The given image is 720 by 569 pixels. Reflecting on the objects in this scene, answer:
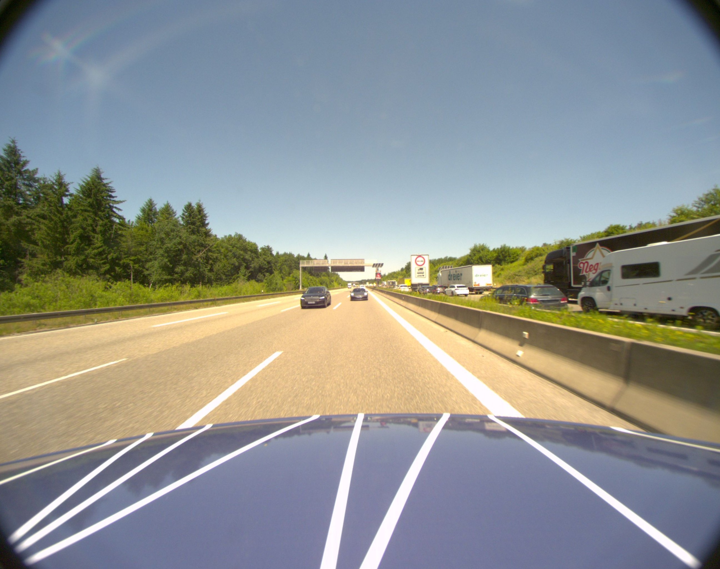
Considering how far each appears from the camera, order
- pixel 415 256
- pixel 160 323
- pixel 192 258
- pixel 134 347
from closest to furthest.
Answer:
pixel 134 347 → pixel 160 323 → pixel 415 256 → pixel 192 258

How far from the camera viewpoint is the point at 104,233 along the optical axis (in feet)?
147

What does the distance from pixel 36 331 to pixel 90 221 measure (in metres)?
46.5

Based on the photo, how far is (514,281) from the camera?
41.7 m

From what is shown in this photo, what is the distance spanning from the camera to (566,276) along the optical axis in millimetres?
17644

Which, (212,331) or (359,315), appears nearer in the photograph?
(212,331)

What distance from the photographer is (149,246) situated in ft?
213

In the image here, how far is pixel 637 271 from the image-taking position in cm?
948

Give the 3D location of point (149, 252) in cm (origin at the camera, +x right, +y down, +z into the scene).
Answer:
(-5313, -868, 6323)

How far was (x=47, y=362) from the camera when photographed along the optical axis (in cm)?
635

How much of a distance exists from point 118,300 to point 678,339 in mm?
32080

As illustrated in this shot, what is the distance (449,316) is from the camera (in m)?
8.54

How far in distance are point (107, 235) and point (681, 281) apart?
220 ft

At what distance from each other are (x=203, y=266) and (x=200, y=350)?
67.9 meters

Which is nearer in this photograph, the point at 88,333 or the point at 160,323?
the point at 88,333

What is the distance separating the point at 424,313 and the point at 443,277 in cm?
3602

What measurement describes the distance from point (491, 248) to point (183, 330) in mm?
70623

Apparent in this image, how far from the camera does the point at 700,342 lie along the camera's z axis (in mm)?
6637

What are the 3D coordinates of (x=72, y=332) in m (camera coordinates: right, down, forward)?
(-12.74, 2.00, 11.15)

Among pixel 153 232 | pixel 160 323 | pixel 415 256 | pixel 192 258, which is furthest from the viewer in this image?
pixel 153 232

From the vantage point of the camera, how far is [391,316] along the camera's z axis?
13222 mm

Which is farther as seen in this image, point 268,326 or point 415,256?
point 415,256

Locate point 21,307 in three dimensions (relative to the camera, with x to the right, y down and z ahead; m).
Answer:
(-20.61, 1.20, 15.33)
